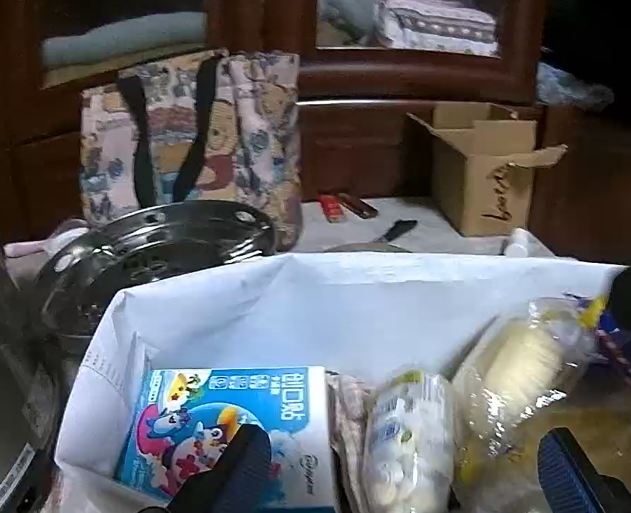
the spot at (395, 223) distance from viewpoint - 0.545 m
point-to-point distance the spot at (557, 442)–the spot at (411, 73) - 0.576 m
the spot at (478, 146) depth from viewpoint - 0.463 m
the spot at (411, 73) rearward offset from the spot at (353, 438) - 0.380 m
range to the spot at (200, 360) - 0.239 m
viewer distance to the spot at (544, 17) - 0.565 m
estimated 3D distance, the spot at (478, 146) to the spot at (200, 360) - 0.382 m
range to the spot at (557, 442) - 0.086 m
